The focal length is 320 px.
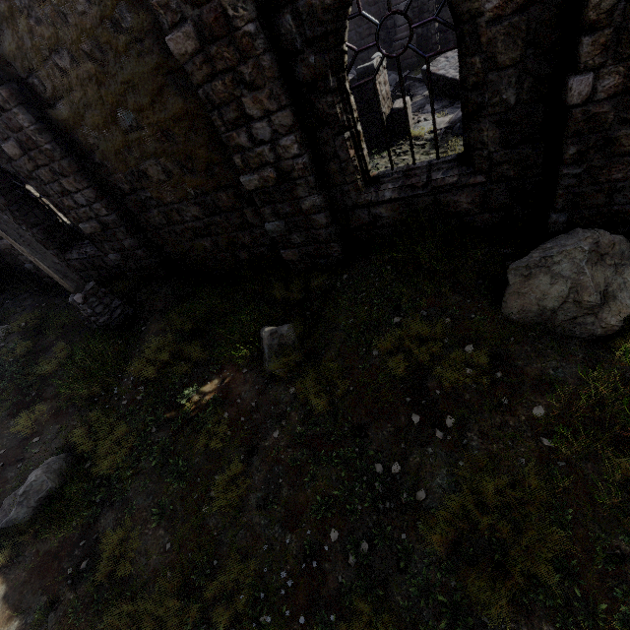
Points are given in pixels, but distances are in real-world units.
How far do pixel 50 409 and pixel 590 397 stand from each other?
9.59m

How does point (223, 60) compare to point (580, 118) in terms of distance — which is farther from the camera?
point (223, 60)

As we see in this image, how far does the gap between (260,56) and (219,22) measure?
61 centimetres

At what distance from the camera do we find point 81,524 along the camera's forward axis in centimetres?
498

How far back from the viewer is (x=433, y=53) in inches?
160

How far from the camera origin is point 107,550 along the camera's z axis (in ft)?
14.4

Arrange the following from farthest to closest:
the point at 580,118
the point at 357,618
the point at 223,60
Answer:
the point at 223,60
the point at 580,118
the point at 357,618

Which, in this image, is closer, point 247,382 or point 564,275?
point 564,275

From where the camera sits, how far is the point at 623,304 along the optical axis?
3535 millimetres

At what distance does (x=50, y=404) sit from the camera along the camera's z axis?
23.4ft

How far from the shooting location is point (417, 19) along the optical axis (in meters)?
13.7

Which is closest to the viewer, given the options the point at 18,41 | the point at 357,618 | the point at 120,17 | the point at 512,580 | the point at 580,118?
the point at 512,580

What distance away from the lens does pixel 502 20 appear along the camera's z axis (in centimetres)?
343

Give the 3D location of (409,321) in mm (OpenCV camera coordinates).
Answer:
(1360, 93, 4559)

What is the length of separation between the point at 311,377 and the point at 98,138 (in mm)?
6359

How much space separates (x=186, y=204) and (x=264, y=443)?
208 inches

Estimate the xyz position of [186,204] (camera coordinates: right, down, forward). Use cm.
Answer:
(-282, -243, 692)

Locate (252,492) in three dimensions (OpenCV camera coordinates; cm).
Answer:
(-88, 250, 443)

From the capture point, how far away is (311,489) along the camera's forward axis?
4176mm

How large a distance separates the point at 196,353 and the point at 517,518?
5644 mm

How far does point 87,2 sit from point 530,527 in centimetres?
842

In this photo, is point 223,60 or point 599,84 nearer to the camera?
point 599,84

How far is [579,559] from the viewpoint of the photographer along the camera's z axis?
8.54ft
